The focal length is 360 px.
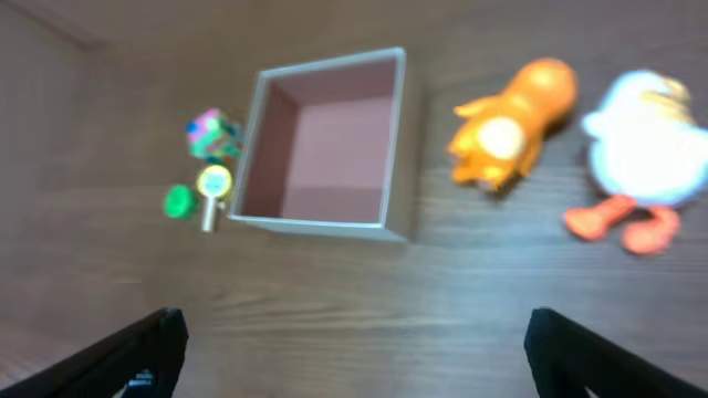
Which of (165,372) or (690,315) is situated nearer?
(165,372)

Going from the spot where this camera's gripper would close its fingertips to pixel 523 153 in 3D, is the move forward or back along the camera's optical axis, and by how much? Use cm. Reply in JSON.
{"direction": "forward", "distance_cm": 24.5}

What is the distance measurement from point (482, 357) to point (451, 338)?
0.033m

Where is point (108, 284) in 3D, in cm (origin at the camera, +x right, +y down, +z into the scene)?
(-42.0, 15.1, 61.8)

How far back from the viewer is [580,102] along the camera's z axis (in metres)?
0.370

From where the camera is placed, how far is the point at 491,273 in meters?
0.361

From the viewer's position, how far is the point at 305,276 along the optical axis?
1.487 ft

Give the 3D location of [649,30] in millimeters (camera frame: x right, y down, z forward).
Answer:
(303, -170, 361)

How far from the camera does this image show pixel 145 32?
808 millimetres

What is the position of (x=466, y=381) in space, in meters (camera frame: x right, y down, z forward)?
(0.112, 0.179, 0.345)

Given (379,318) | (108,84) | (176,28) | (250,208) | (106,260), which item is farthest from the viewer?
(108,84)

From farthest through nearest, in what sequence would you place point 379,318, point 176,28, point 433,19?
point 176,28 → point 433,19 → point 379,318

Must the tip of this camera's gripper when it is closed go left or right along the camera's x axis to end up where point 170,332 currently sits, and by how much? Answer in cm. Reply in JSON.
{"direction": "left", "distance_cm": 4.5}

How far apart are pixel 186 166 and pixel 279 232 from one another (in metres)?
0.244

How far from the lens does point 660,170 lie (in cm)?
27.1

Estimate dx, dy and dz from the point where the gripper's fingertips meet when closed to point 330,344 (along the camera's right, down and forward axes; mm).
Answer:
(-24, 136, 321)

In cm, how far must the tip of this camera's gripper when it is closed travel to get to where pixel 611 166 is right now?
29.9

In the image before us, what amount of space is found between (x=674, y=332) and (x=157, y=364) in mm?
379

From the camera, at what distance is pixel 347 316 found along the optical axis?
415 mm

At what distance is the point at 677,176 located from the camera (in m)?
0.267

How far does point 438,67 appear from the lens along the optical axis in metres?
0.455

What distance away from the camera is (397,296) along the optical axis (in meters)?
0.396

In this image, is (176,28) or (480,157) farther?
(176,28)

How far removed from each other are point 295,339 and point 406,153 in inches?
10.21

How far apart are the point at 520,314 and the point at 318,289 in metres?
0.226

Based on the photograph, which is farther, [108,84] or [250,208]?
[108,84]

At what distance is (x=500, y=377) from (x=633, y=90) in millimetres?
282
